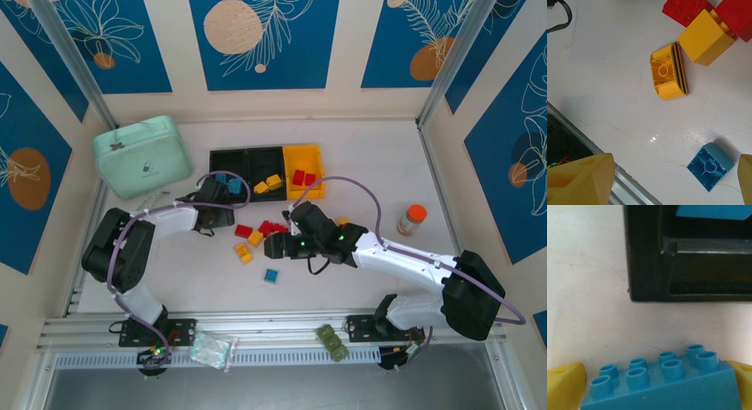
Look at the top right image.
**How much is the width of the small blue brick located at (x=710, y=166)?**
Somewhere near 3.7 centimetres.

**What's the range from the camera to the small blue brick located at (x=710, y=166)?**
I'd estimate 18.8 centimetres.

